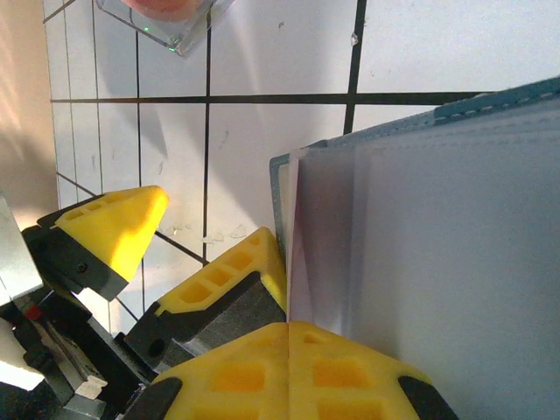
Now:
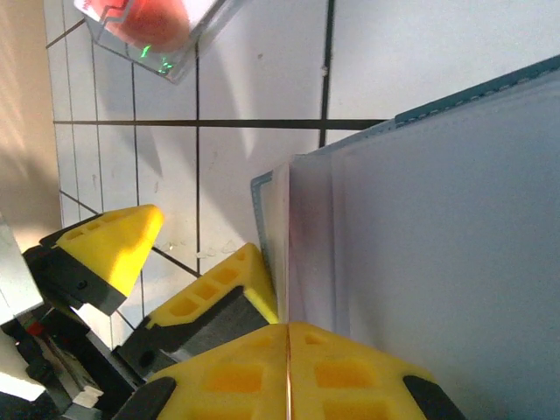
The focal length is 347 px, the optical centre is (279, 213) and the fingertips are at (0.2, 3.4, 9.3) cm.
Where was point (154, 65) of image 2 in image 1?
[161, 35]
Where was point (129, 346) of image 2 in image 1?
[136, 334]
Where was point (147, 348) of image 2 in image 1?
[157, 336]
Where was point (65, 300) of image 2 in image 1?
[64, 284]
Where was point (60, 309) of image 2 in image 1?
[60, 292]
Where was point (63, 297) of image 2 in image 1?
[62, 281]
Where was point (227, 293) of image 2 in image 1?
[242, 279]
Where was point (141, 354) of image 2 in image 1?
[150, 343]
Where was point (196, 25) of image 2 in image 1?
out of view
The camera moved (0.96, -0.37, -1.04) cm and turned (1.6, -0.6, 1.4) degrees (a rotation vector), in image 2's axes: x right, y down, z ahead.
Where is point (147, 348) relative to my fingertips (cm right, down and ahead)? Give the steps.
Same point in image 1: (157, 336)
Lens distortion: small
Without the rotation = (157, 336) rotated by (-1.6, 0.6, -1.4) degrees = (163, 349)
Parallax in x = 163 - 147 = 16 px
Pixels from centre = 163 - 279 = -116 px
Depth = (focal length * move right - pixels from centre * move ahead) / parallax = (347 * 0.96 - (-116) * (-1.04)) / 16 = (333.12 - 120.64) / 16 = 212.48 / 16 = 13.3 cm
Right of the camera = (x - centre x) * depth / focal length = (147 - 279) * 13.3 / 347 = -5.1 cm
Down from the camera = (y - centre y) * depth / focal length = (348 - 213) * 13.3 / 347 = 5.2 cm
Offset = (right, down, depth) - fingertips = (-5.1, 5.2, 13.3) - (0.2, 3.4, 9.3) = (-5.3, 1.8, 4.0) cm
Between the fingers? no
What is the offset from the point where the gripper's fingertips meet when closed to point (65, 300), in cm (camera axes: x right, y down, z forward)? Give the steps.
Same point in image 1: (64, 284)
Lens distortion: small
Without the rotation = (64, 284) rotated by (-1.6, 0.6, -1.4) degrees = (70, 299)
Parallax in x = 70 - 65 = 5 px, too small to triangulate
Depth ≈ 19.6 cm
Right of the camera ≈ -12.3 cm
Down from the camera ≈ 5.0 cm
Offset = (right, down, depth) - fingertips = (-12.3, 5.0, 19.6) - (0.2, 3.4, 9.3) = (-12.5, 1.6, 10.3) cm
Between the fingers? no
